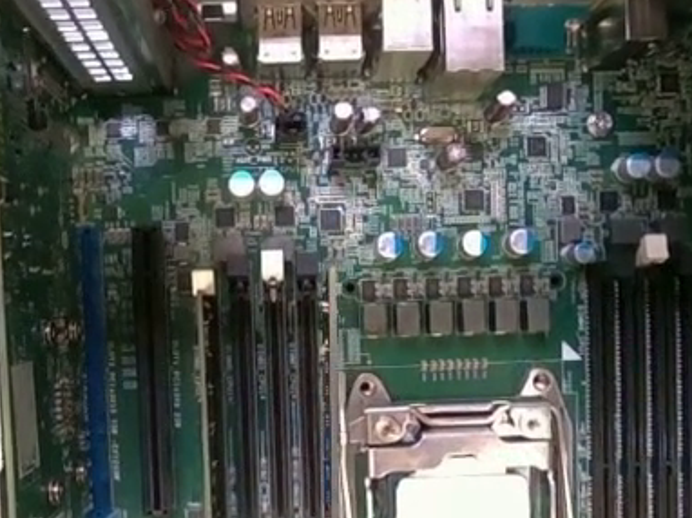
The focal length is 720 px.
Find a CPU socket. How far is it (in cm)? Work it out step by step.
Position in the image: (461, 488)
Edges: (344, 509), (573, 504)
Span in pixels = sqrt((573 - 344)**2 + (509 - 504)**2) = 229 px
True span ~ 7.4 cm
Depth = focal length * true span / span in pixels = 720 * 7.4 / 229 = 23.3 cm
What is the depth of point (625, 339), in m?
0.227
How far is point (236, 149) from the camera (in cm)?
22.6
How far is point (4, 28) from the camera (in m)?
0.162
